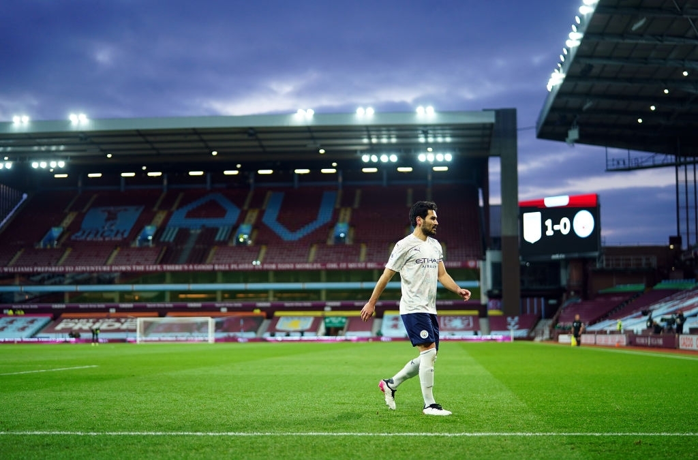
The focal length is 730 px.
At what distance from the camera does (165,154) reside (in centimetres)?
6144

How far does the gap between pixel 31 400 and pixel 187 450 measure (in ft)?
15.2

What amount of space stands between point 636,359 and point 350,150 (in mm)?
41678

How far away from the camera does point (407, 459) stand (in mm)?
5254

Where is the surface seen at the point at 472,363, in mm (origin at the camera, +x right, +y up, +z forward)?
(3264, -3525, 19312)

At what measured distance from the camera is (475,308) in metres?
58.8

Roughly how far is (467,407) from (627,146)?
49.5 metres

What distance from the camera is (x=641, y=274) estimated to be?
185ft

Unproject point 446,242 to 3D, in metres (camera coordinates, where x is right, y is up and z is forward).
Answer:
(8.15, -1.03, 61.41)

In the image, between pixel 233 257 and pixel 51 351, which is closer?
pixel 51 351

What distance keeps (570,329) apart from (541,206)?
777 cm

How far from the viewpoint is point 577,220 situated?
41.2 m

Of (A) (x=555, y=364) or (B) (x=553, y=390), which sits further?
(A) (x=555, y=364)

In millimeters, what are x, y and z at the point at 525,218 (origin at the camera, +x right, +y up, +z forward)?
(10504, 688, 43469)

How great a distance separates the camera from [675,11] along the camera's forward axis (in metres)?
30.3

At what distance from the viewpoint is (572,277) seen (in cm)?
5788

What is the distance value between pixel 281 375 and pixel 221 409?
20.1 feet

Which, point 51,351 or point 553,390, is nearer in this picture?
point 553,390

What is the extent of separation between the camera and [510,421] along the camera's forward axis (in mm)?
7211

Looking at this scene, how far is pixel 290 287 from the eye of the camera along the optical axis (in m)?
61.2

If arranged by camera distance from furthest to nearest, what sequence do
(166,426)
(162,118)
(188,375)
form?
1. (162,118)
2. (188,375)
3. (166,426)

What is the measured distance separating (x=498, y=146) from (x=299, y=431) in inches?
2042

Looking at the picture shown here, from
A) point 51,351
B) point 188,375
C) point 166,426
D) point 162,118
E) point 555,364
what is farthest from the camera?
point 162,118
